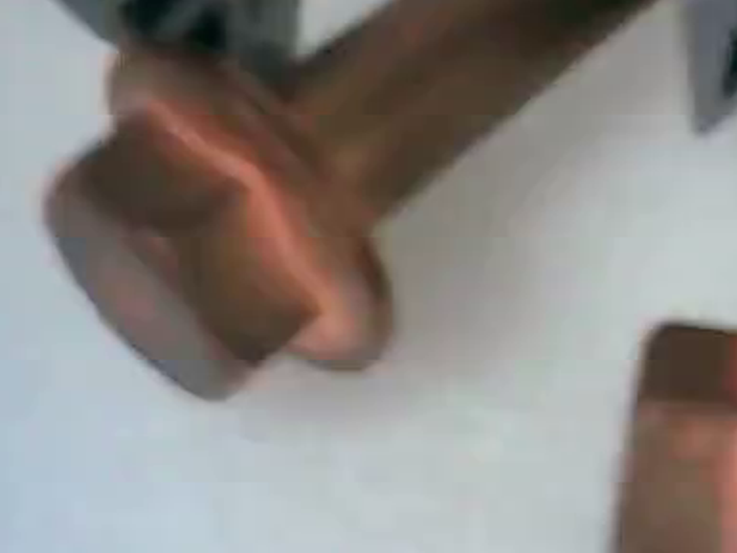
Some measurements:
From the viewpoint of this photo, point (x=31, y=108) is 11.9 cm away.
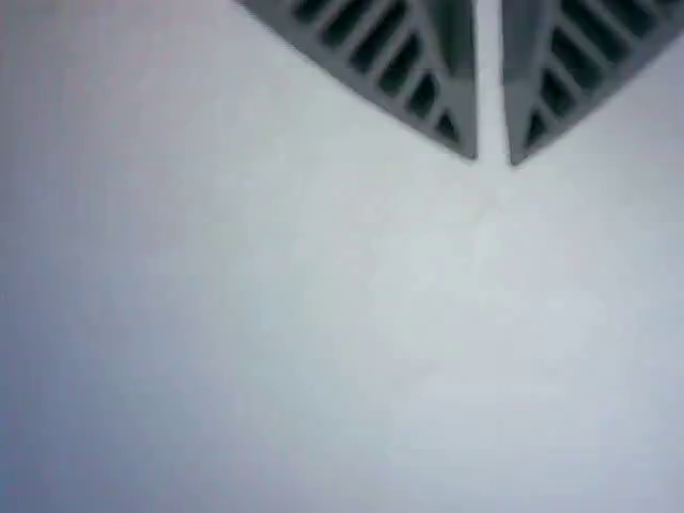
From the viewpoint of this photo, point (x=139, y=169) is 19.9 cm away.
